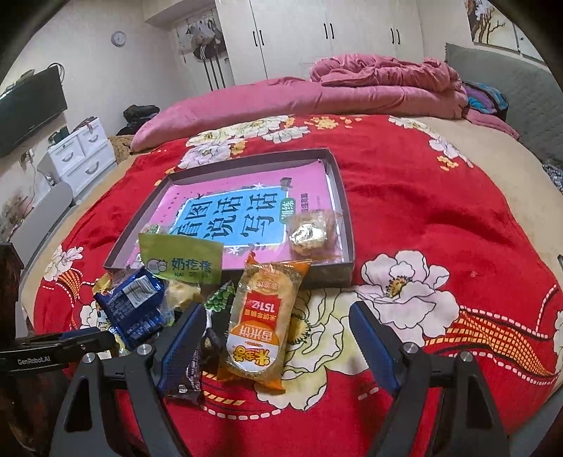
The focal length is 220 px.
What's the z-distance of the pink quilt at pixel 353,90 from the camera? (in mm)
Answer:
Approximately 537 millimeters
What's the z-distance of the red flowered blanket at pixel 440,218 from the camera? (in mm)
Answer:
Approximately 215 millimeters
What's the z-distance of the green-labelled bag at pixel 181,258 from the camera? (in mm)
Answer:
Approximately 172 millimeters
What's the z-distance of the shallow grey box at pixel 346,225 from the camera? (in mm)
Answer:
Approximately 204 millimeters
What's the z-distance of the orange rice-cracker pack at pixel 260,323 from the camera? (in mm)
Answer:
Approximately 141 millimeters
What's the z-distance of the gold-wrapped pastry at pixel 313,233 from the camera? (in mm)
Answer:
Approximately 193 millimeters
